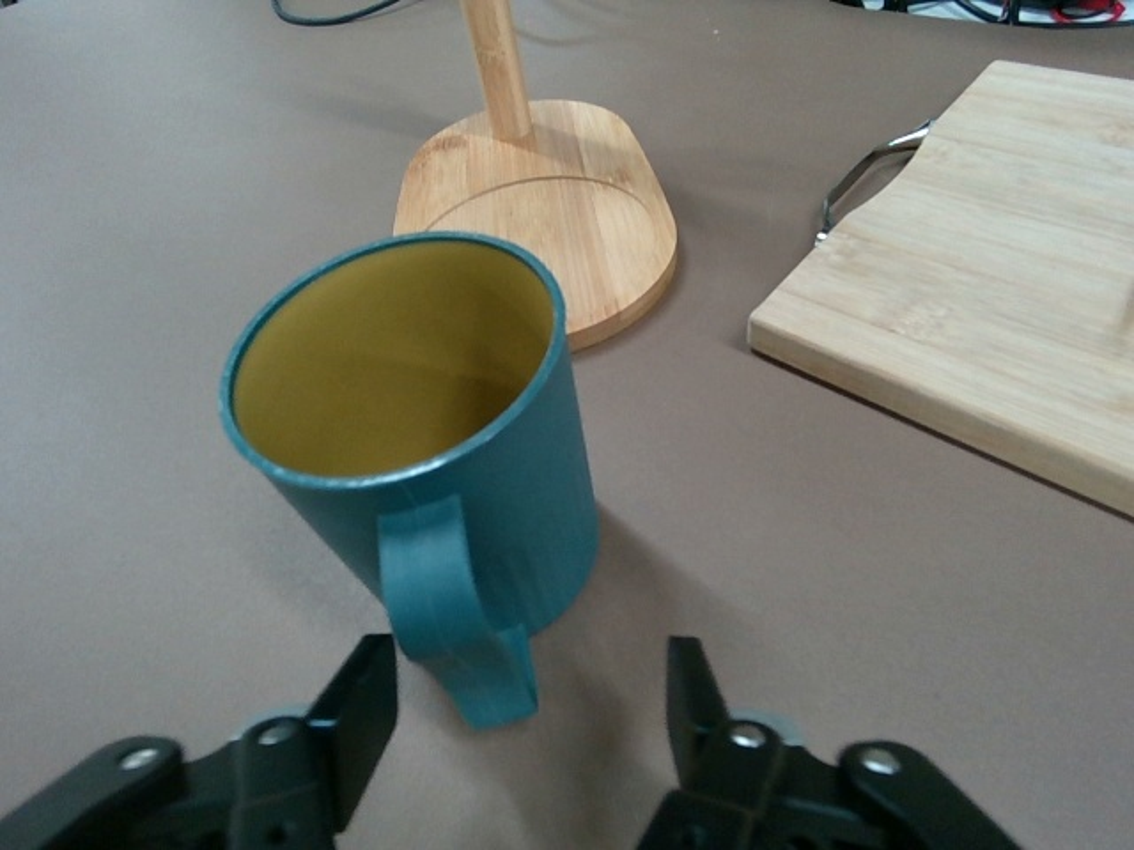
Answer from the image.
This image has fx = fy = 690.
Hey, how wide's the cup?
~0.070m
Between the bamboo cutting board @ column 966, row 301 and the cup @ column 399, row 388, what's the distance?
~0.206m
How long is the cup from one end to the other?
~0.120m
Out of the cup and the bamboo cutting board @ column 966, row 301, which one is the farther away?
The bamboo cutting board
